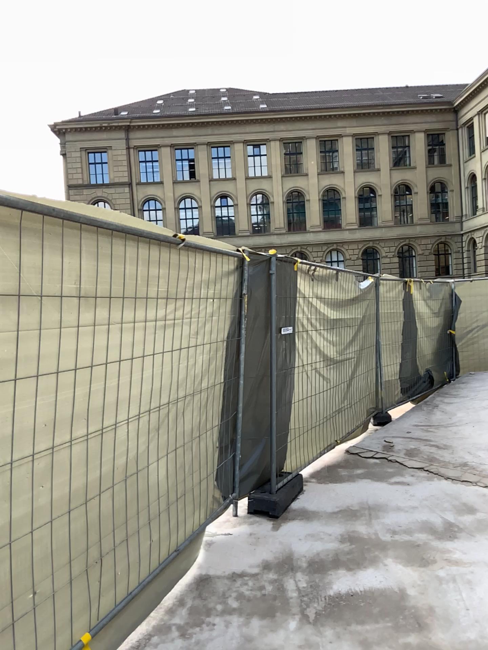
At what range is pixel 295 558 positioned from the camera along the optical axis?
10.9 feet

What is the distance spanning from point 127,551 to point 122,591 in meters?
0.18

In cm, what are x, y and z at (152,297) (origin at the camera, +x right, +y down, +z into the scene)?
(-47, -13, 277)

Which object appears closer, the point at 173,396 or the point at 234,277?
the point at 173,396

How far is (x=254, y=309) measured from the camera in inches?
160

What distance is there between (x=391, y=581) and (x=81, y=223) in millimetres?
2508

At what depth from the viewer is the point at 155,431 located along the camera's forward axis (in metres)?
2.89

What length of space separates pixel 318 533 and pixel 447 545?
833 mm

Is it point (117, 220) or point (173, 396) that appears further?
point (173, 396)

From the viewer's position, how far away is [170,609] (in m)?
2.79

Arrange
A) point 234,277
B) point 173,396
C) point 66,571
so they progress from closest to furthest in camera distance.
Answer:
1. point 66,571
2. point 173,396
3. point 234,277

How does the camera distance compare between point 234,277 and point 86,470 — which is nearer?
point 86,470

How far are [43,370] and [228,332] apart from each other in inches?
77.3

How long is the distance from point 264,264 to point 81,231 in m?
2.06

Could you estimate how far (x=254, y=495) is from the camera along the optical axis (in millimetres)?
4191

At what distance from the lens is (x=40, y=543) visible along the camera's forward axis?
6.80 feet

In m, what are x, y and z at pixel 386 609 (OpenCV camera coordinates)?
(0.72, 1.45, 2.74)

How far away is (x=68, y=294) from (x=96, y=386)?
1.47 ft

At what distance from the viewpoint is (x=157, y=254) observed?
2779 millimetres

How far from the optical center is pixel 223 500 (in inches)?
156

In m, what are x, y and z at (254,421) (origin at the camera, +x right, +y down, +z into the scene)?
(0.07, 0.76, 4.20)

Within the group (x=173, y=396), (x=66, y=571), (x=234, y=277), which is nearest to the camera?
(x=66, y=571)

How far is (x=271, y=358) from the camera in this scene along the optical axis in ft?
14.0
